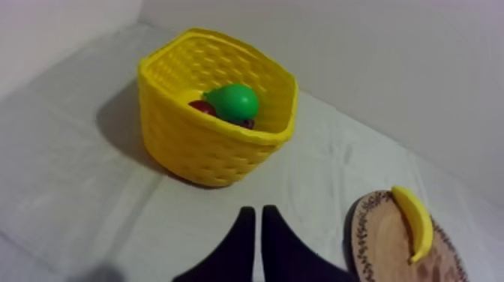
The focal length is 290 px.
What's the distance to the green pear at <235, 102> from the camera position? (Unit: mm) 406mm
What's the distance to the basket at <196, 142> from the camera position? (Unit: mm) 288mm
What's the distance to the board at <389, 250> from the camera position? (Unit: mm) 371mm
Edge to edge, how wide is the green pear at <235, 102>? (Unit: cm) 6.5cm
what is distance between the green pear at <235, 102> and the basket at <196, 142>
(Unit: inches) 5.3in
